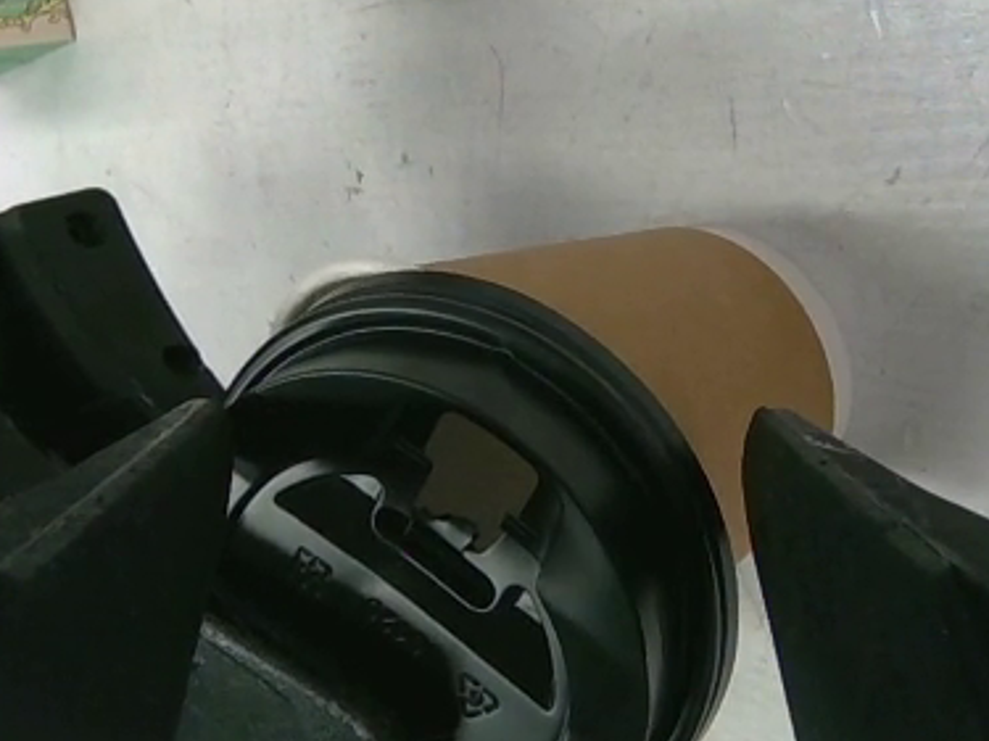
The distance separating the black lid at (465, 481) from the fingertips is 1.1 cm.
